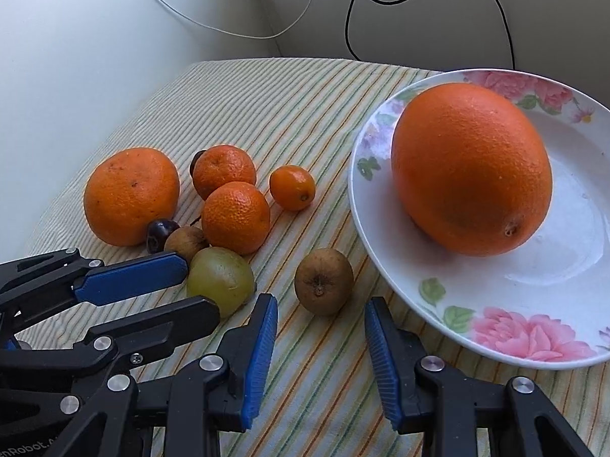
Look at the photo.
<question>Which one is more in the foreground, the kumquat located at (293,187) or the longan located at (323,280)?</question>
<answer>The longan</answer>
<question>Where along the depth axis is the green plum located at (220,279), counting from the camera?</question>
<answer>13.2 centimeters</answer>
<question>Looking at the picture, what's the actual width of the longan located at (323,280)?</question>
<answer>2.6 centimeters</answer>
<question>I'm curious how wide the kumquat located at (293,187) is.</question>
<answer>2.6 centimeters</answer>
